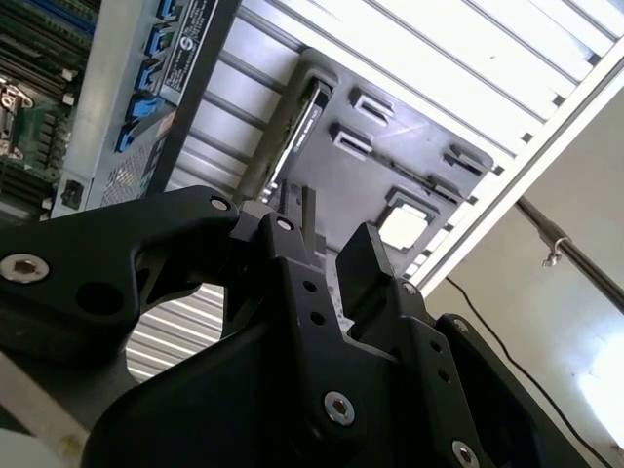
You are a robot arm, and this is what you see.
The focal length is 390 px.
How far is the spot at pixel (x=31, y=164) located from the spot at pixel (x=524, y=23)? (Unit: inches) 18.5 in
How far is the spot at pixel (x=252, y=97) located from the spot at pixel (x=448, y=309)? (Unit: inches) 57.7 in
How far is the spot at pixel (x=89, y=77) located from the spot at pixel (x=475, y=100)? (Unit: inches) 12.6 in
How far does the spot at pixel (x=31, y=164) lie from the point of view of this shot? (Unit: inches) 14.6 in
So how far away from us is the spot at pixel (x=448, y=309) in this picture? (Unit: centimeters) 160.6 cm
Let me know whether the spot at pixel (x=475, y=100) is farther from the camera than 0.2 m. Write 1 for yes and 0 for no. 1
